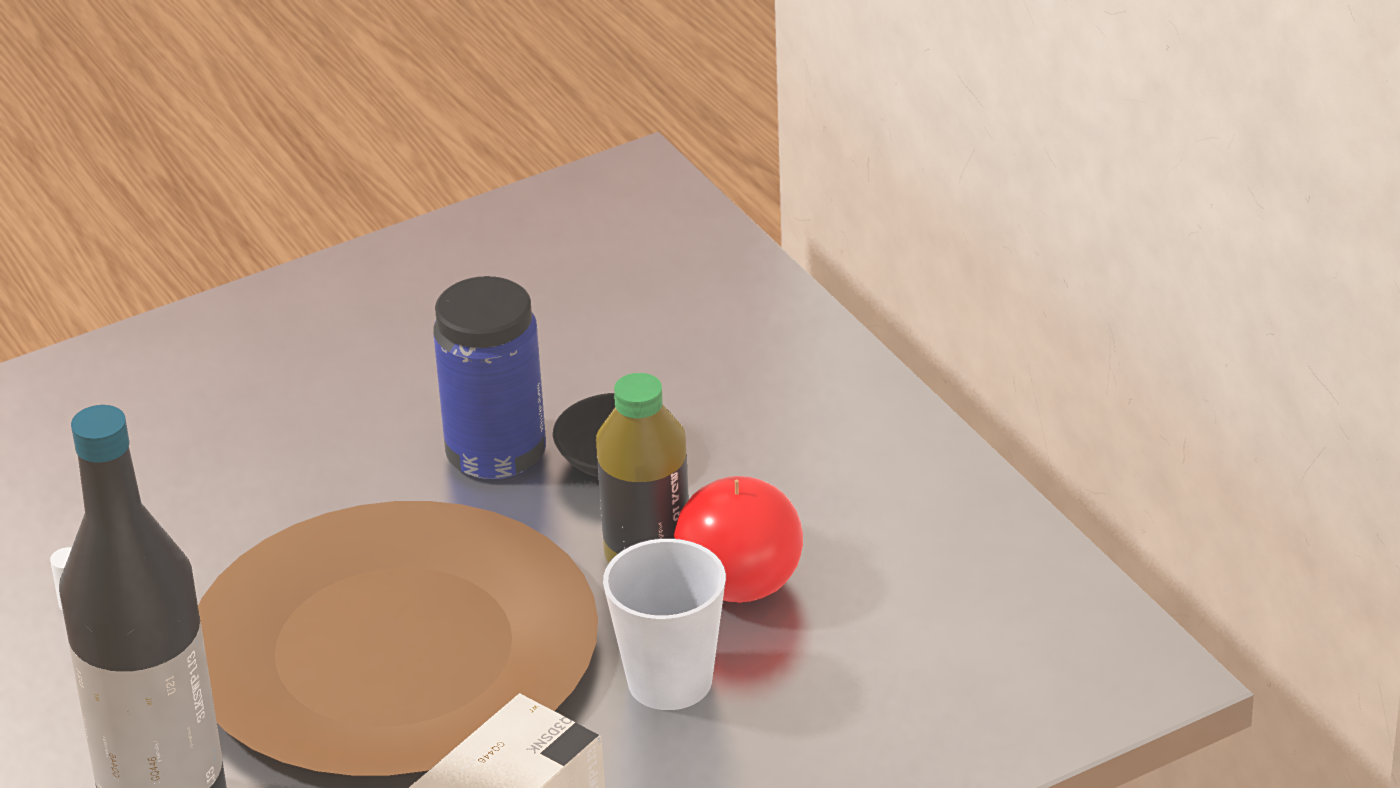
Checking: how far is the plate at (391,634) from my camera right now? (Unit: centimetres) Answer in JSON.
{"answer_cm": 232}

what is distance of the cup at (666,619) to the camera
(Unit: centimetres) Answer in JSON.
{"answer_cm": 220}

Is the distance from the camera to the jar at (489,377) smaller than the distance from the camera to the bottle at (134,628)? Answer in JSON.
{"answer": false}

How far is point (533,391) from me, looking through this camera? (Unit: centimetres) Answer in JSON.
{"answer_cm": 242}

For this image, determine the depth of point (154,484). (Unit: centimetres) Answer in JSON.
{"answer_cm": 246}

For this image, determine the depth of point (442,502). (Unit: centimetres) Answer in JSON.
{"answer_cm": 241}

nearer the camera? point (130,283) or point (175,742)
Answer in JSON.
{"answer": "point (175,742)"}

